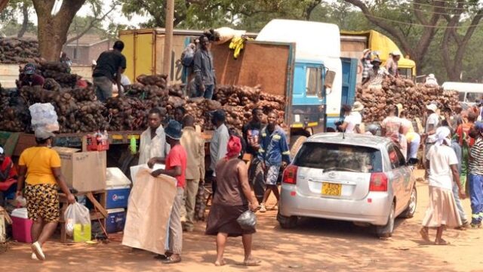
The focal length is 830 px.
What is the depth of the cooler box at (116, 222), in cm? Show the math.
Edge pixels: (115, 208), (115, 232)
Physical size ≈ 34.2 cm
Apparent size = 232 - 208 = 24 px
Distance from the camera = focal length * physical size / apparent size = 830 * 34.2 / 24 = 1182.8 cm
